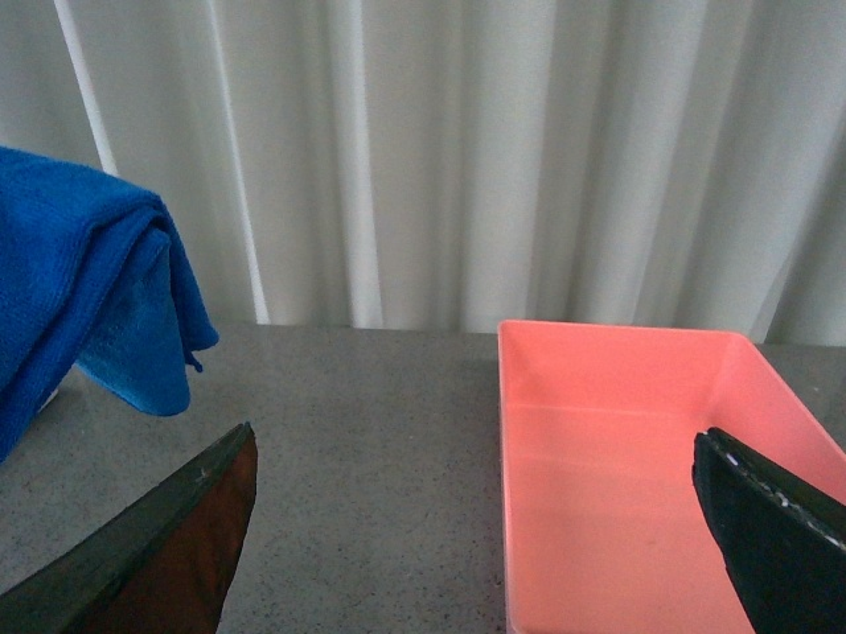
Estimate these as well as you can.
For a straight-on approach to the tray at <612, 551>, what lateral and vertical repositioning does the gripper need first (centimetres)? Leave out the unit. Use signs: + is right and up.
=> 14.0, -29.0
How far left or right of the fingertips is the blue towel at <98, 284> (centimetres)? Leave out the unit. Use signs: + is right.
=> -17.6
How far in front of the tool tip does the blue towel at <98, 284> sit along the gripper's axis, ignoring sideways offset (centimetres)? Leave out the unit.
=> 16.6
